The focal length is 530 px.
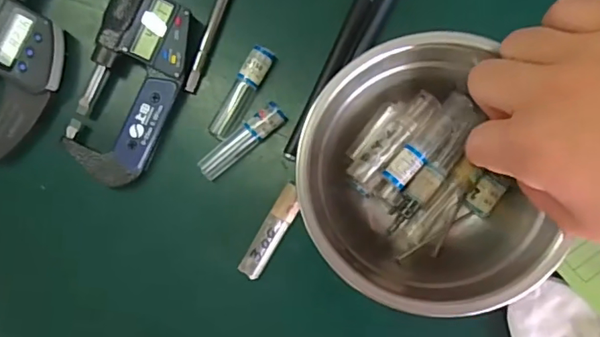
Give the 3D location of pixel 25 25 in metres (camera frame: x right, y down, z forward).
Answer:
(-0.157, -0.081, 0.293)

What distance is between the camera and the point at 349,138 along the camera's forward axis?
0.293 metres

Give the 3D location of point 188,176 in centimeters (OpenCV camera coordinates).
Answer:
(-6.7, 0.5, 31.2)

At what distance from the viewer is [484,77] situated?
0.788ft

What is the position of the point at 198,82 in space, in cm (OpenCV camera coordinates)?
(-5.9, -5.1, 30.9)

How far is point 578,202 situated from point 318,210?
0.111m

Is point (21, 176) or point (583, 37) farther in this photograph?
point (21, 176)

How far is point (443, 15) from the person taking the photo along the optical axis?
12.26 inches

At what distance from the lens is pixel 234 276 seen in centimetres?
30.7

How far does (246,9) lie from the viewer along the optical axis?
1.037 ft

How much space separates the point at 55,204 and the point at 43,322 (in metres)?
0.071

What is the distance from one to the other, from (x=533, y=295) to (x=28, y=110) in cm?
29.9

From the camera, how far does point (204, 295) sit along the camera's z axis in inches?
12.01

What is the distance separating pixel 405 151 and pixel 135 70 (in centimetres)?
16.8

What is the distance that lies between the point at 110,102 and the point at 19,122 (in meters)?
0.055

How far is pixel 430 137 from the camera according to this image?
0.285 m

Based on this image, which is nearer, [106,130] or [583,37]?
[583,37]

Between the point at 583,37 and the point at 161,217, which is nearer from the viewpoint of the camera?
the point at 583,37

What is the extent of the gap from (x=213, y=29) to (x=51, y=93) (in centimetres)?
10.3

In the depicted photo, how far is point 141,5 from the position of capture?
0.970ft

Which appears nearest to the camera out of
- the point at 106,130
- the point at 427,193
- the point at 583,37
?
the point at 583,37

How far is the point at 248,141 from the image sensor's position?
0.308m

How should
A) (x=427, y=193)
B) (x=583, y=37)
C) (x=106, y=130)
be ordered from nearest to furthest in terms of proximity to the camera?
(x=583, y=37)
(x=427, y=193)
(x=106, y=130)
